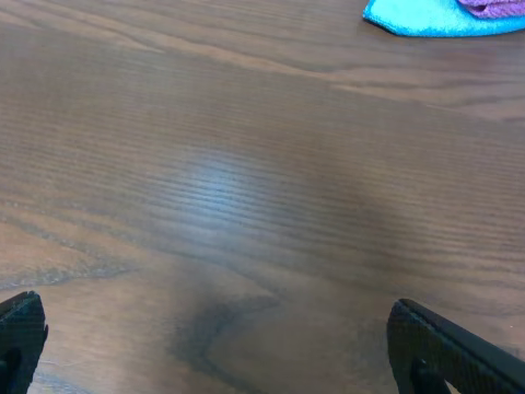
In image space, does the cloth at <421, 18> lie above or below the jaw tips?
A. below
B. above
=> B. above
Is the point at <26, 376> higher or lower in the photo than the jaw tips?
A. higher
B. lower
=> B. lower
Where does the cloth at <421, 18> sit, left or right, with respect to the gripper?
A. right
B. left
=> A. right
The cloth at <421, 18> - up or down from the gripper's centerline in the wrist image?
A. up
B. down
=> A. up
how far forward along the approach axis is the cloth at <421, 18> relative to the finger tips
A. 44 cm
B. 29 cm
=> B. 29 cm
